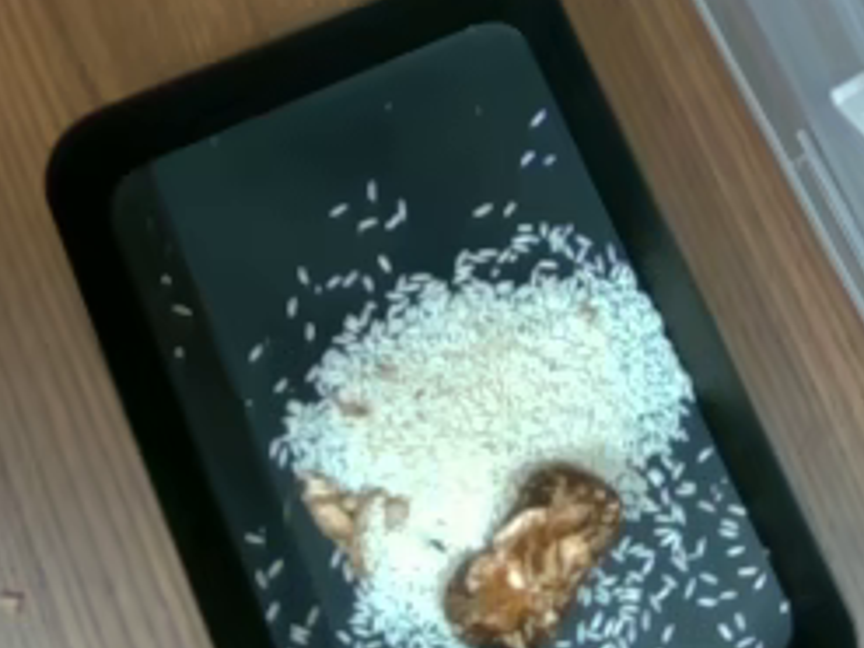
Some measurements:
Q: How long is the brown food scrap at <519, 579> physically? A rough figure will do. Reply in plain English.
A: I'd put the brown food scrap at <519, 579> at 69 mm.
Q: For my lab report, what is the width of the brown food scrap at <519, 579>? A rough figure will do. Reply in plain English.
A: Around 34 mm, I'd say.
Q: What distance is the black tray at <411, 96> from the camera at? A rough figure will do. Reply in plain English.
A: That's 423 mm.
